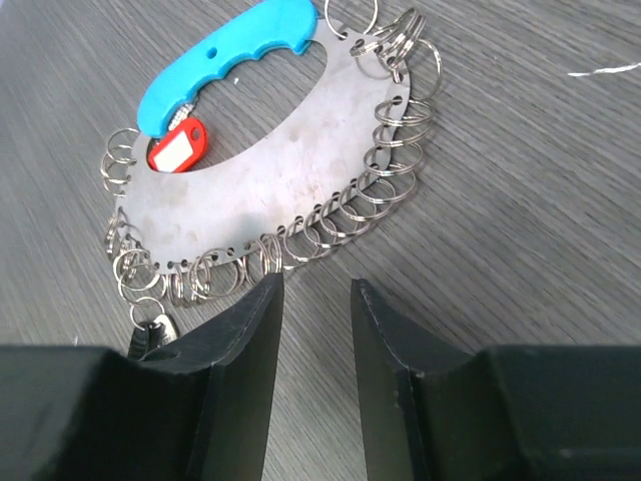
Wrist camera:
- sideways move to the red-tagged key: Left 7.0 cm.
- the red-tagged key forward distance from tips along the tool axis: 8.3 cm.
